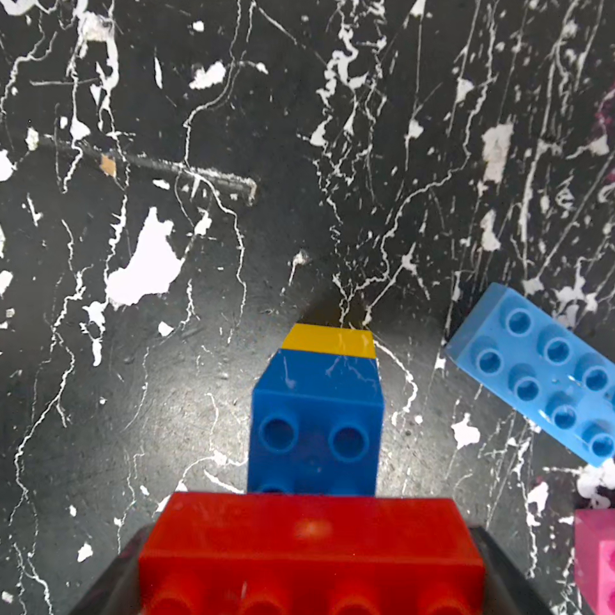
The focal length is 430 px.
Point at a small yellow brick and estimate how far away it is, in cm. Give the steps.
Location: (327, 339)
Edges: (287, 335), (374, 345)
Size in pixels = √((374 − 287)² + (345 − 335)²) = 88 px
True size ≈ 3.1 cm
Depth = focal length × true size ÷ size in pixels = 430 × 3.1 ÷ 88 = 15.1 cm
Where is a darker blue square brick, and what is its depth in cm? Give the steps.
Location: (314, 418)
Edges: (252, 419), (381, 427)
Size in pixels = √((381 − 252)² + (427 − 419)²) = 129 px
True size ≈ 3.1 cm
Depth = focal length × true size ÷ size in pixels = 430 × 3.1 ÷ 129 = 10.3 cm
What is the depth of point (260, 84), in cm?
16.5
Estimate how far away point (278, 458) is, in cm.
10.6
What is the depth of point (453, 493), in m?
0.181
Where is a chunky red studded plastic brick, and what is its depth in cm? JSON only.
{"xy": [311, 539], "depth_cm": 8.2}
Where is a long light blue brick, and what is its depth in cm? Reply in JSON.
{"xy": [551, 379], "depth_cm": 15.2}
